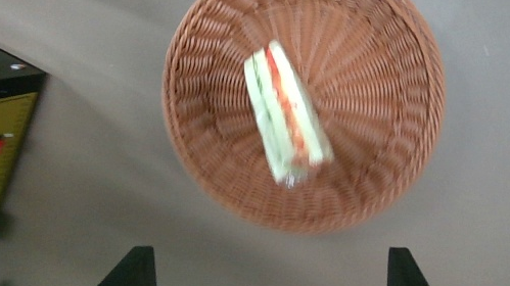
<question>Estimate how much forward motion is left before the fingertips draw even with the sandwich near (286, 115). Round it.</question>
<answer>The sandwich near (286, 115) is 22 cm ahead.</answer>
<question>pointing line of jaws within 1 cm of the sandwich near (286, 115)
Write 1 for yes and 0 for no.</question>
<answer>0</answer>
